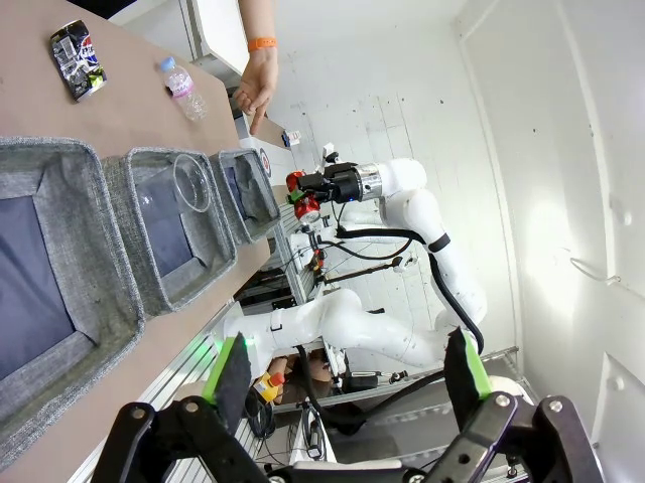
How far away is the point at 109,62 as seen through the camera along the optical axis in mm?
481

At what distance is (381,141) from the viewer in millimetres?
3429

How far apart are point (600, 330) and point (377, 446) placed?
2186mm

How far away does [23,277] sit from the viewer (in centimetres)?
27.7

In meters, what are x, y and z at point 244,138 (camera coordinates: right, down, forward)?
(-0.447, -0.588, 1.905)

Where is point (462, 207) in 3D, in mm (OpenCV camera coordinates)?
(1358, -385, 3489)

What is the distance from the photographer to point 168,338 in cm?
52.7

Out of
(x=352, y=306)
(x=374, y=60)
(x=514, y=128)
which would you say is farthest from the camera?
(x=374, y=60)

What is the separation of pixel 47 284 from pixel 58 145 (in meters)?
0.147

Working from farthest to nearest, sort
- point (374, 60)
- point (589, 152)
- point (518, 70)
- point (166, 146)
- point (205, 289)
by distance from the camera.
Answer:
point (374, 60) → point (518, 70) → point (589, 152) → point (166, 146) → point (205, 289)

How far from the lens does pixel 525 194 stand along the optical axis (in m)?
2.851

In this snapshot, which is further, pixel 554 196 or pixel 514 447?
pixel 554 196

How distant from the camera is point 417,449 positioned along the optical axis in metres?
2.851

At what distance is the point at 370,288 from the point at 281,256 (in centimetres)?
186.8

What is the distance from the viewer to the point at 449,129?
10.954 feet

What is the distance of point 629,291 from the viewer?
5.558 ft

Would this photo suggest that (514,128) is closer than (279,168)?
No

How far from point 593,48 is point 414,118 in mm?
2019

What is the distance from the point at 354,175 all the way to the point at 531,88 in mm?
2252

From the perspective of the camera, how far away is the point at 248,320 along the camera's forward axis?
101.7 centimetres

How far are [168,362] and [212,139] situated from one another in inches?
23.39

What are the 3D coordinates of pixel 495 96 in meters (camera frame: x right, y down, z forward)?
(1.497, -1.332, 2.824)

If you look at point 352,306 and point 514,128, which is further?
point 514,128
